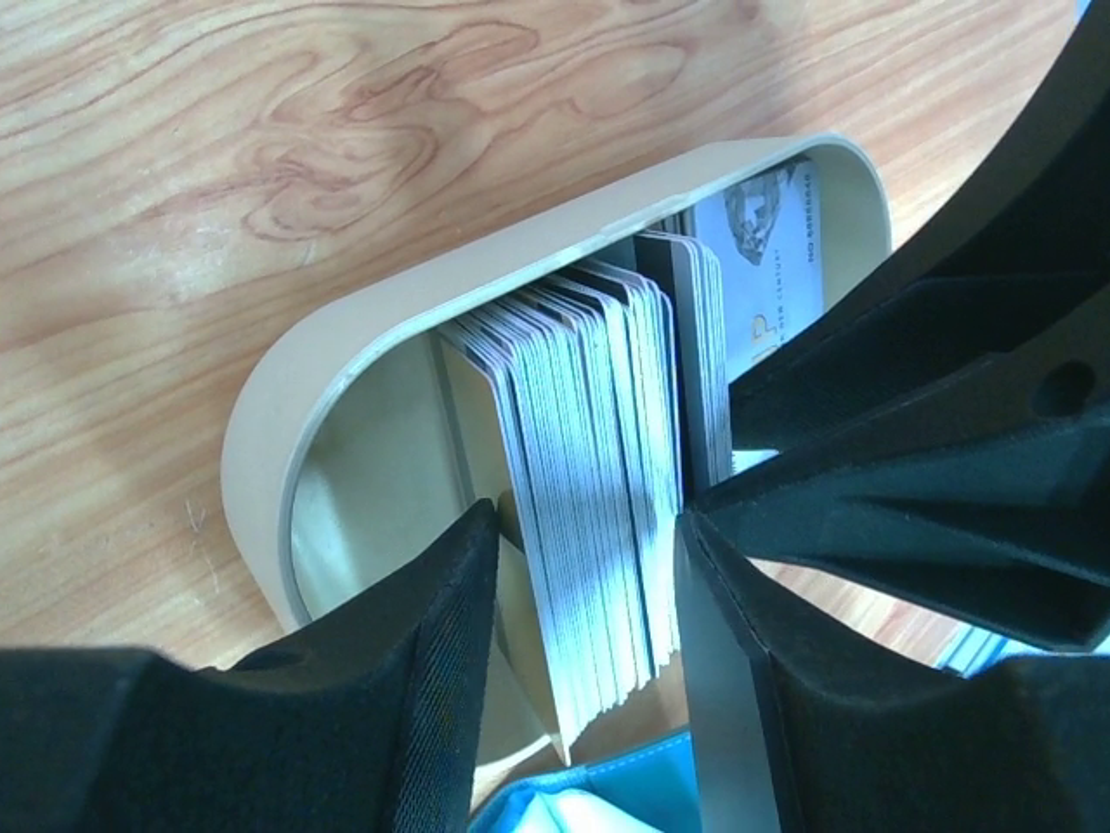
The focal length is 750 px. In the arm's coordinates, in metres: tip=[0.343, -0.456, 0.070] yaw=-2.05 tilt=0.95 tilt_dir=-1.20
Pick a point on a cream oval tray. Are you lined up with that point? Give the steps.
Cream oval tray: pixel (372, 332)
Spot straight below the gripper: (594, 517)
Gap right in the picture: about -0.039 m
Gap up in the picture: about 0.037 m
Picture right, in the arm's axes = (cos(yaw), sin(yaw)) = (cos(-2.05), sin(-2.05)) = (-0.461, -0.887)
Picture up, in the arm's axes = (-sin(yaw), cos(yaw)) = (0.887, -0.461)
Move = gap right * picture right + gap up * picture up = -0.039 * (-0.461, -0.887) + 0.037 * (0.887, -0.461) = (0.051, 0.018) m
Goal = tip + move = (0.343, -0.456) + (0.051, 0.018) = (0.394, -0.438) m
Length of the move = sqrt(0.051^2 + 0.018^2) = 0.054 m
Lined up (within 0.02 m)? 0.054 >= 0.02, so no
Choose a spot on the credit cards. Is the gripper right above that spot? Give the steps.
Credit cards: pixel (585, 384)
Spot straight below the gripper: (594, 517)
Gap right in the picture: about -0.005 m
Gap up in the picture: about 0.028 m
Picture right, in the arm's axes = (cos(yaw), sin(yaw)) = (cos(-2.05), sin(-2.05)) = (-0.461, -0.887)
Picture up, in the arm's axes = (-sin(yaw), cos(yaw)) = (0.887, -0.461)
Move = gap right * picture right + gap up * picture up = -0.005 * (-0.461, -0.887) + 0.028 * (0.887, -0.461) = (0.027, -0.008) m
Goal = tip + move = (0.343, -0.456) + (0.027, -0.008) = (0.370, -0.464) m
Length of the move = sqrt(0.027^2 + (-0.008)^2) = 0.028 m
Lined up (within 0.02 m)? 0.028 >= 0.02, so no
